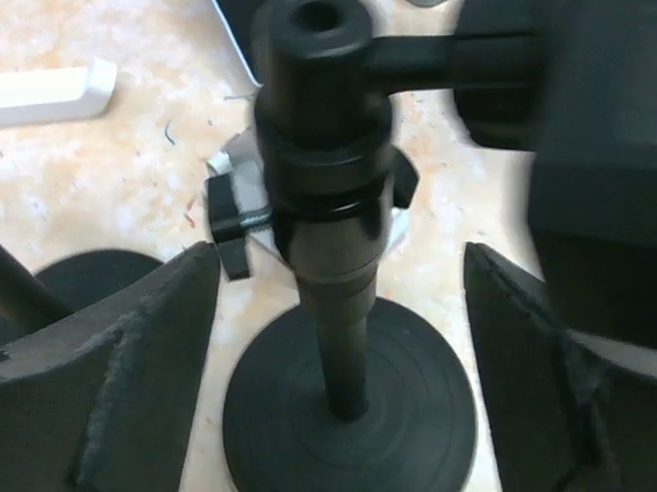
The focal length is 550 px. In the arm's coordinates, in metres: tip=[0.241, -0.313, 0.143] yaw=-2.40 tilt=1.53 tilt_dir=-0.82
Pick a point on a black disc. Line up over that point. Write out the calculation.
Black disc: at (403, 450)
Going straight down, the gripper lands at: (339, 259)
Offset right in the picture ≈ 0.017 m
Offset up in the picture ≈ -0.022 m
Picture right, in the arm's axes = (cos(yaw), sin(yaw)) = (cos(-2.40), sin(-2.40)) = (-0.737, -0.675)
Picture up, in the arm's axes = (-sin(yaw), cos(yaw)) = (0.675, -0.737)
Move = offset right × picture right + offset up × picture up = 0.017 × (-0.737, -0.675) + (-0.022) × (0.675, -0.737) = (-0.027, 0.005) m
Goal = tip + move = (0.241, -0.313) + (-0.027, 0.005) = (0.214, -0.308) m
Distance to move = √((-0.027)² + 0.005²) = 0.027 m
Lined up to begin with (within 0.02 m)? 0.027 ≥ 0.02, so no
